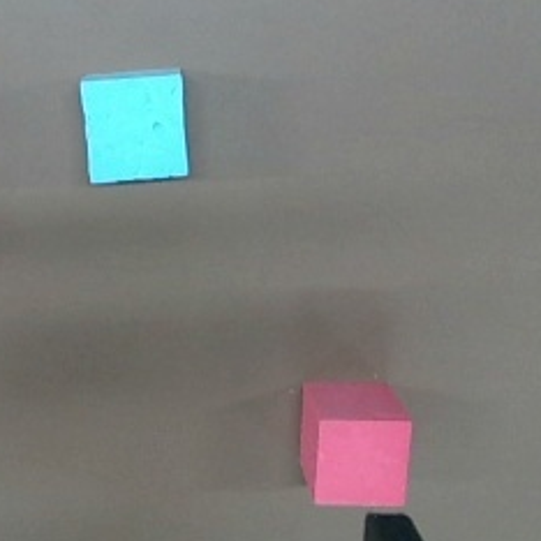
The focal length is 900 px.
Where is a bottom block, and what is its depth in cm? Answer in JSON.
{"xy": [354, 421], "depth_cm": 55.5}
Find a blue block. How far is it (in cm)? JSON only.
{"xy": [135, 109], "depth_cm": 51.3}
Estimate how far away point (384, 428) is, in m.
0.555
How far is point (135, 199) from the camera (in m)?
0.584
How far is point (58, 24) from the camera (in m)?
0.560
